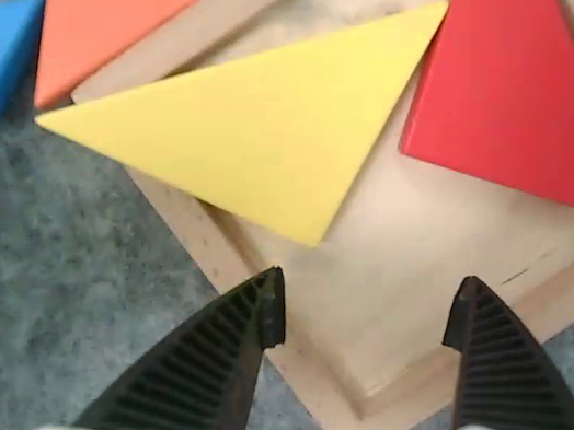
measured depth of the yellow triangle @ [259, 120] (meters): 0.122
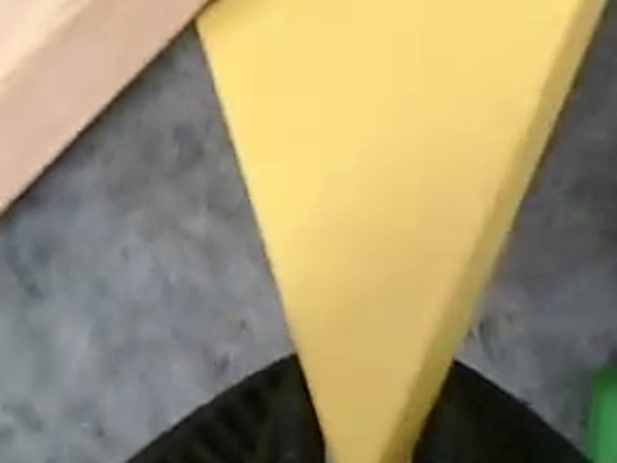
measured depth of pixel [581, 206] (meters): 0.141
